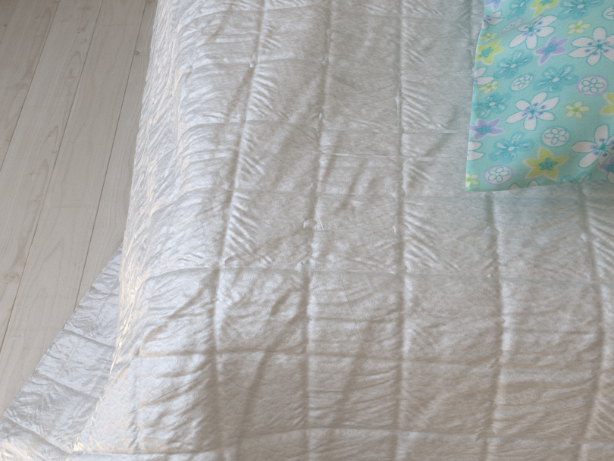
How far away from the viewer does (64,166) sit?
51.9 inches

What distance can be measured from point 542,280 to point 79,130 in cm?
106

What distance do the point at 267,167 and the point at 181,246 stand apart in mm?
112

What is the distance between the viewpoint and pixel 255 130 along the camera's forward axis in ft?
2.20

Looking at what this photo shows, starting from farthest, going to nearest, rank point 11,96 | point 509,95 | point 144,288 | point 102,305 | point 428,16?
1. point 11,96
2. point 102,305
3. point 428,16
4. point 144,288
5. point 509,95

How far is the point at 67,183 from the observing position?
1.30 m

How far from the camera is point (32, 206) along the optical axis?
50.1 inches

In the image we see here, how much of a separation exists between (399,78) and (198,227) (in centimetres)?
28

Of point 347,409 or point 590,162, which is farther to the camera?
point 347,409

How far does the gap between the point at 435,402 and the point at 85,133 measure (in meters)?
1.00

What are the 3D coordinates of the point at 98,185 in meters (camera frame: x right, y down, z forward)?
(-0.41, -0.09, 1.29)

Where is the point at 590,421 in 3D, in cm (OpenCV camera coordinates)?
(25, 16, 61)

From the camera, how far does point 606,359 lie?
0.58m

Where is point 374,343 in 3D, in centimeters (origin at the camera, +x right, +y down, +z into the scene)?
(6, 10, 59)

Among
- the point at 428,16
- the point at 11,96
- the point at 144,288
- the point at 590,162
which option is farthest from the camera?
the point at 11,96

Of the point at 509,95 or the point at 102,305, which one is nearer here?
the point at 509,95

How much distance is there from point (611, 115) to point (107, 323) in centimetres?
85

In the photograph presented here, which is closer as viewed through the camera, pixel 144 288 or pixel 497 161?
pixel 497 161

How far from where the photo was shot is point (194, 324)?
597mm

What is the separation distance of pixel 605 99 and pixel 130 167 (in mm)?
962

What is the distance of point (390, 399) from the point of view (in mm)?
612

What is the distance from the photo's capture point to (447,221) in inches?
24.2

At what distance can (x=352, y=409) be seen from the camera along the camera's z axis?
0.62m
